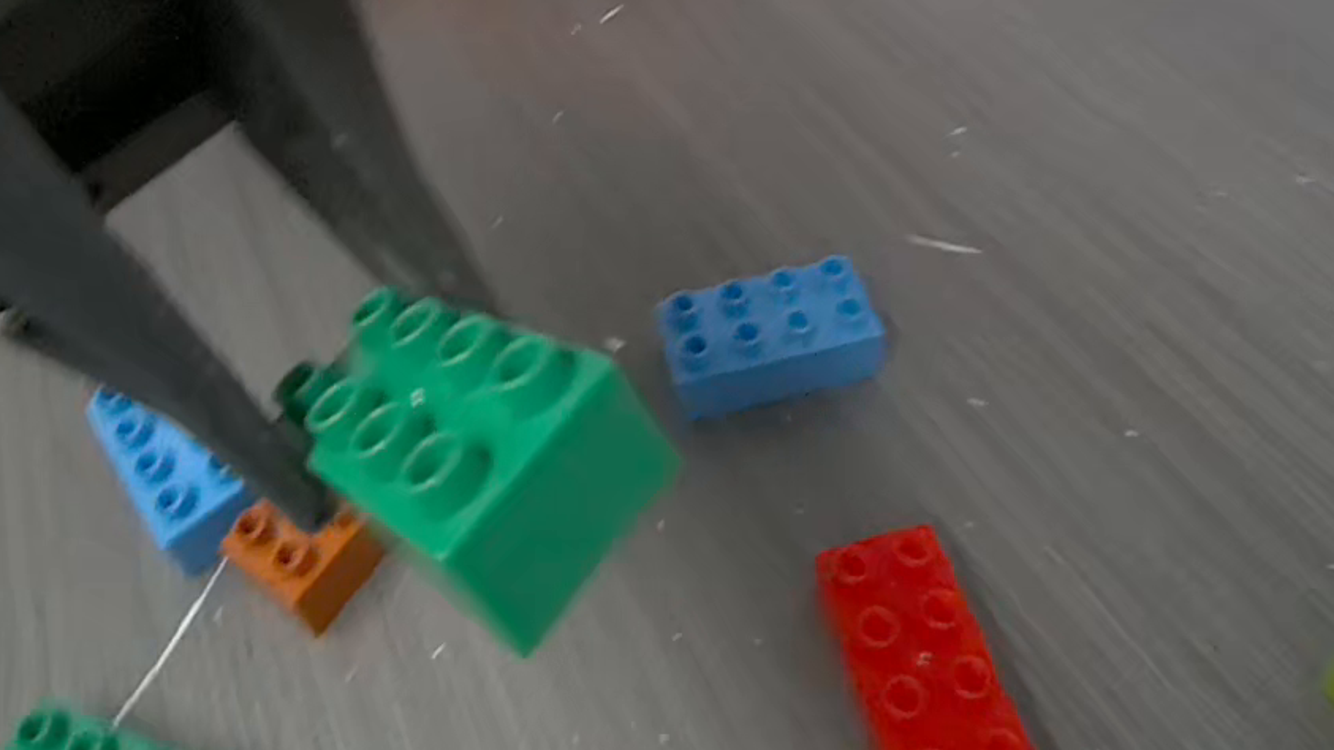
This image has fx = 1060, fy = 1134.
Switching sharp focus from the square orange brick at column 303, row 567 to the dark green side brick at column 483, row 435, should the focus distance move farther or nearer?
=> nearer
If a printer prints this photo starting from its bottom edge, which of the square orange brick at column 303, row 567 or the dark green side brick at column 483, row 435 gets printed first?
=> the square orange brick
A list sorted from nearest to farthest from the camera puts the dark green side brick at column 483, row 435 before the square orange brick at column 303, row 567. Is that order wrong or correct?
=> correct
